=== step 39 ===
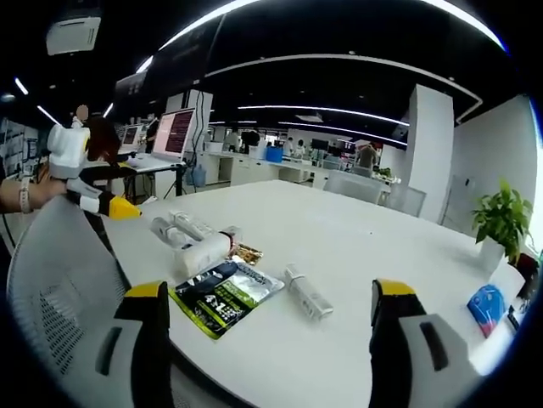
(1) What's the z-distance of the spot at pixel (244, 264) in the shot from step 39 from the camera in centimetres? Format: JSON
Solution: {"estimate_cm": 33.1}
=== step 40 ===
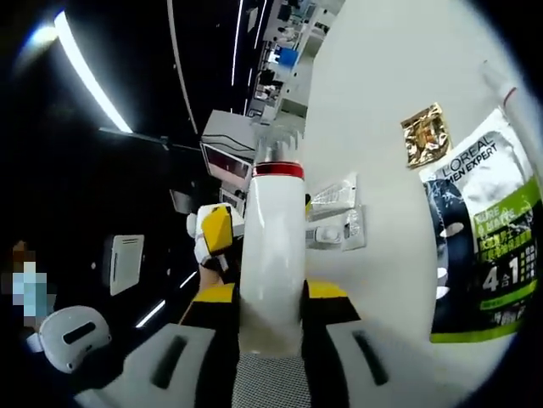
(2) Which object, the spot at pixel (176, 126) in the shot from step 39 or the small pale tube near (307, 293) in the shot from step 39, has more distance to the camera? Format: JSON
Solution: {"estimate": "spot at pixel (176, 126) in the shot from step 39"}
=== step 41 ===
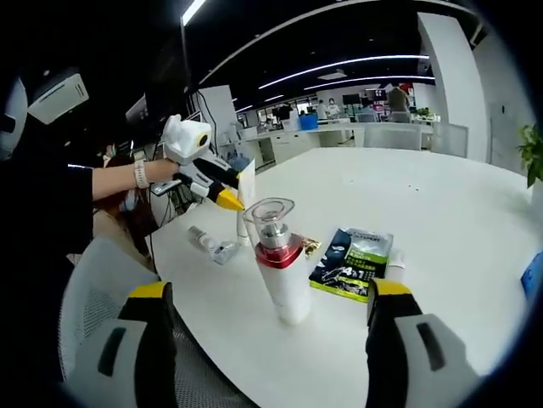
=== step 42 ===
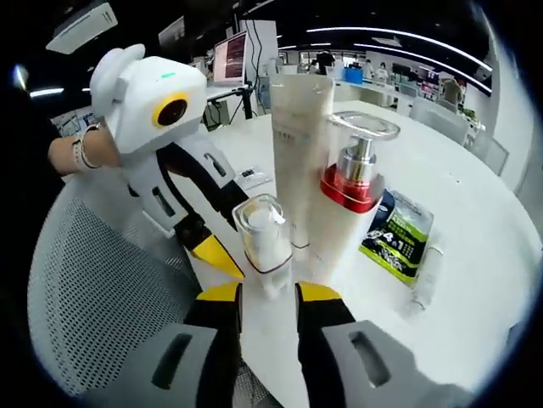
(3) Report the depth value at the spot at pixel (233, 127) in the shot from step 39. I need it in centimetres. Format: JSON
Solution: {"estimate_cm": 544.8}
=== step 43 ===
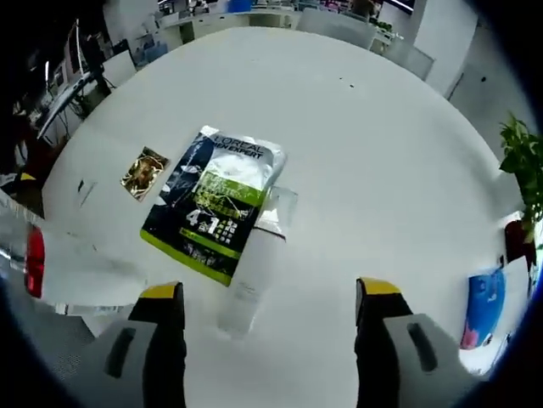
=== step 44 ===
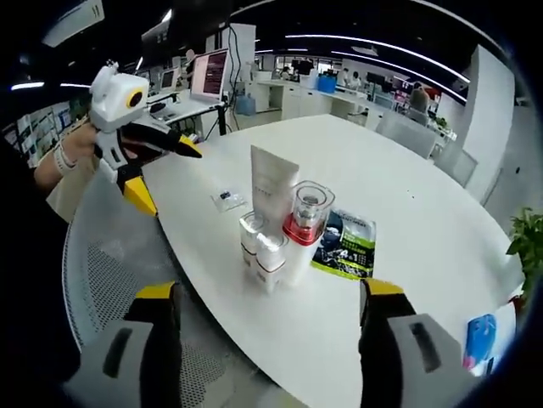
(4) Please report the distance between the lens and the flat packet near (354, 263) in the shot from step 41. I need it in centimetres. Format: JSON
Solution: {"estimate_cm": 25.9}
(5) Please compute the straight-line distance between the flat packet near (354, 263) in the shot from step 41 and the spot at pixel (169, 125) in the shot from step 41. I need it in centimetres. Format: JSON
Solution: {"estimate_cm": 37.2}
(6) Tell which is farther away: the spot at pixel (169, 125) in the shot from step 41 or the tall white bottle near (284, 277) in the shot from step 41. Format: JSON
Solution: {"estimate": "spot at pixel (169, 125) in the shot from step 41"}
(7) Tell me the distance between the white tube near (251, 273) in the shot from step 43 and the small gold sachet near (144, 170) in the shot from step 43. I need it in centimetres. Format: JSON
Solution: {"estimate_cm": 18.9}
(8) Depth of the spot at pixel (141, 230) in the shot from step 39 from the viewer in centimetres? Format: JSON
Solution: {"estimate_cm": 37.1}
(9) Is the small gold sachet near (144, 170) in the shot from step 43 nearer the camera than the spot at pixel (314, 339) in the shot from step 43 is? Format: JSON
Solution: {"estimate": false}
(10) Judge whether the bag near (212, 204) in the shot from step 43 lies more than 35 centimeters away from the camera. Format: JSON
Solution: {"estimate": false}
